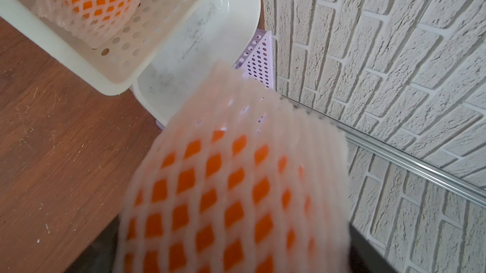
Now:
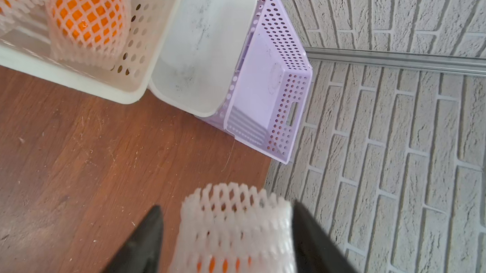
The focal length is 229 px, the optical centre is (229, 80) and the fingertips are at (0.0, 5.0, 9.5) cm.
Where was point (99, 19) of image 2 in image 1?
out of view
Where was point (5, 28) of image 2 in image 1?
out of view
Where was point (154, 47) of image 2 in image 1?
[154, 44]
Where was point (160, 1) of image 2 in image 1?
out of view
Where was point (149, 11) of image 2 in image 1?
[157, 5]
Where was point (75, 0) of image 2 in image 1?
out of view
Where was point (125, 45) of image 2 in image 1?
[120, 29]
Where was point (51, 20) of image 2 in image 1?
out of view
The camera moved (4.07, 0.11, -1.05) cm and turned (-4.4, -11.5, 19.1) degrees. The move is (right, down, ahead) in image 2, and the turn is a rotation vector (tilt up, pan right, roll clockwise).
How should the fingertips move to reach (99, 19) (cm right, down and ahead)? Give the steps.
Same point in image 1: out of view, so can't triangulate
Depth ~ 21.1 cm
Right of the camera ~ -12.0 cm
Down from the camera ~ -5.3 cm
From the fingertips = (right, down, depth) - fingertips = (-12.0, -5.3, 21.1) - (0.0, 5.0, 9.5) = (-12.0, -10.3, 11.6) cm
Between the fingers? no
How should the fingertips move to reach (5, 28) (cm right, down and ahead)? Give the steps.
Same point in image 1: out of view, so can't triangulate
Depth ~ 15.9 cm
Right of the camera ~ -15.6 cm
Down from the camera ~ -3.4 cm
From the fingertips = (right, down, depth) - fingertips = (-15.6, -3.4, 15.9) - (0.0, 5.0, 9.5) = (-15.6, -8.4, 6.4) cm
Between the fingers? no
